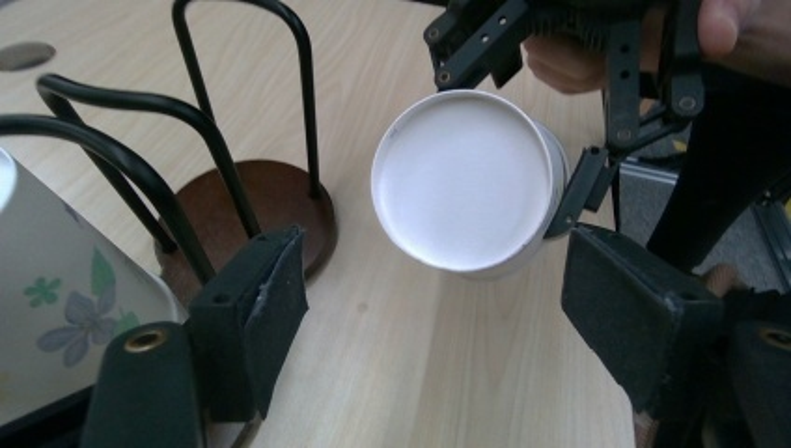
> Is the cup at [471, 168] small enough across to fit a 30 mm opening? Return a boolean.
false
